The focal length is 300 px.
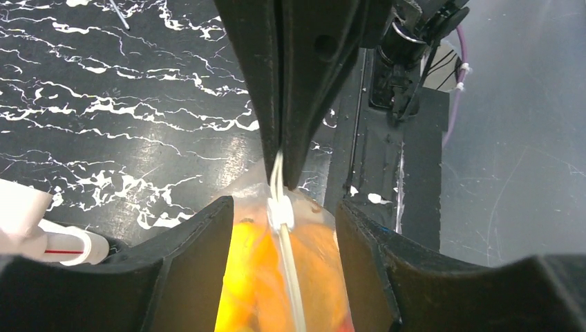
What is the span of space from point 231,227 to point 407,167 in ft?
1.033

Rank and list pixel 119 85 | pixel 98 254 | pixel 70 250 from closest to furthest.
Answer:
1. pixel 70 250
2. pixel 98 254
3. pixel 119 85

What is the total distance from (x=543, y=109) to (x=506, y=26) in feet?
0.507

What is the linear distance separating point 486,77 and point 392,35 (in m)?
0.179

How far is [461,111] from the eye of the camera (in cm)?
43.0

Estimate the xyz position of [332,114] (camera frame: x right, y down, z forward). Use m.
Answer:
(0.062, -0.075, 0.415)

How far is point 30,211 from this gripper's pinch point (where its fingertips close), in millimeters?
184

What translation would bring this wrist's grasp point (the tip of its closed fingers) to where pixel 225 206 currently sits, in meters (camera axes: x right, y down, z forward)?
(-0.025, -0.001, -0.018)

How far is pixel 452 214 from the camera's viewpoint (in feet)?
1.247

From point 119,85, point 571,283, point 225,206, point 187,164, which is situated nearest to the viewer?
point 571,283

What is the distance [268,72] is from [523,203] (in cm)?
43.5

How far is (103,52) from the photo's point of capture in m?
0.418

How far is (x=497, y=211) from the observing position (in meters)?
0.385

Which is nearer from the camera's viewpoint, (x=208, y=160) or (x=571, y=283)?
(x=571, y=283)

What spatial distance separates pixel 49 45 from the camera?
16.39 inches

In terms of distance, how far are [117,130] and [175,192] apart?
116 mm

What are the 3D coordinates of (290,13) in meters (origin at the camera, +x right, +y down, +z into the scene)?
(0.001, -0.047, 0.090)

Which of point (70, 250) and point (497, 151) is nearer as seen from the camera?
point (70, 250)

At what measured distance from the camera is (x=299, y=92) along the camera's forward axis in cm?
11.1

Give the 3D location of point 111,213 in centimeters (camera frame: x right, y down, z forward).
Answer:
(-20.9, 5.3, 35.2)

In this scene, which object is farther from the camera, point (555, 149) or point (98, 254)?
point (555, 149)

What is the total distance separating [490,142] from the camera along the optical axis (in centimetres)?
41.7

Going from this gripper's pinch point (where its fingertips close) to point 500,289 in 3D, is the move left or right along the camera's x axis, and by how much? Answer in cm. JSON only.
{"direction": "right", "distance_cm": 3.0}

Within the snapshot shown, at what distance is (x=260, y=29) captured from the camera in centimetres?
9.7

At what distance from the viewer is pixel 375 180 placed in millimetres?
390

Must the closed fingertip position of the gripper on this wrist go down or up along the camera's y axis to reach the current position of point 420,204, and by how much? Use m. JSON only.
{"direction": "down", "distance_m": 0.028}

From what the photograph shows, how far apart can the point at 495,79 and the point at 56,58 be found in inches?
25.24
